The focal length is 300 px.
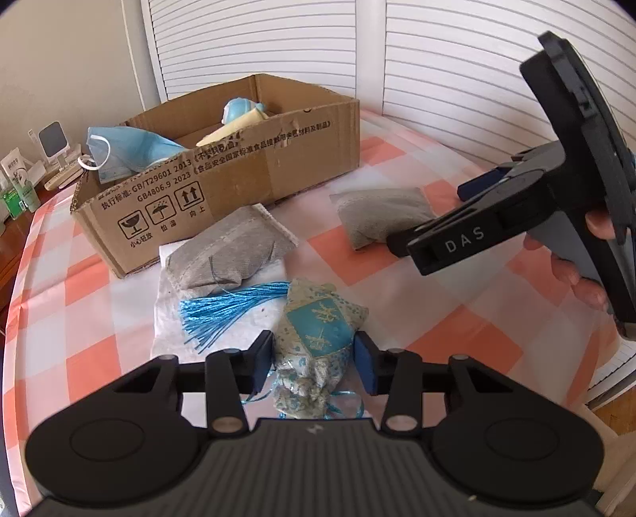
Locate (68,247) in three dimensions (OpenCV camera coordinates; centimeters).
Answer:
(-28.1, -2.2, 25.0)

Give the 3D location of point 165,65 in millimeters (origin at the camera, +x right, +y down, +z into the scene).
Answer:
(-478, -648, 695)

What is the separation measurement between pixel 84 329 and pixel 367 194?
10.52 inches

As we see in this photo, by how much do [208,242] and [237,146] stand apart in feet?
0.24

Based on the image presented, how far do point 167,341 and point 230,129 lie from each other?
6.18 inches

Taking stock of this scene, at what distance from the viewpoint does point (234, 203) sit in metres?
0.24

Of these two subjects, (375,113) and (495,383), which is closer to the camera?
(495,383)

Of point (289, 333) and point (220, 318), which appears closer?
point (289, 333)

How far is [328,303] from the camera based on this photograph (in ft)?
0.50

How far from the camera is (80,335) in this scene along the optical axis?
0.18 metres

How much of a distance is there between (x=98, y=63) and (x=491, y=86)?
1042 millimetres

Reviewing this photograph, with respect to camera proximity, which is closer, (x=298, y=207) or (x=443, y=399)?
(x=443, y=399)

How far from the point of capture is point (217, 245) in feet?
0.67

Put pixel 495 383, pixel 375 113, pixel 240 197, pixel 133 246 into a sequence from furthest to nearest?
pixel 375 113 → pixel 240 197 → pixel 133 246 → pixel 495 383

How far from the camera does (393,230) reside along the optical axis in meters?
0.21

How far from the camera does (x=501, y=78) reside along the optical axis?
29.3 cm

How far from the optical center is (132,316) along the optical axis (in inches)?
7.59

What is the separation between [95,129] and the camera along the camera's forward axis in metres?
0.21

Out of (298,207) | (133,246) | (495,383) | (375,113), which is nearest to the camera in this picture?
(495,383)

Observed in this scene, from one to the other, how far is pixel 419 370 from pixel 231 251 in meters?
0.15

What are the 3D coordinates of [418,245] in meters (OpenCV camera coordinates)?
(0.055, -0.011, 0.149)

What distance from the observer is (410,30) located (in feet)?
1.05

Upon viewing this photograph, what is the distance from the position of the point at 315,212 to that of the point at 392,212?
0.07 metres
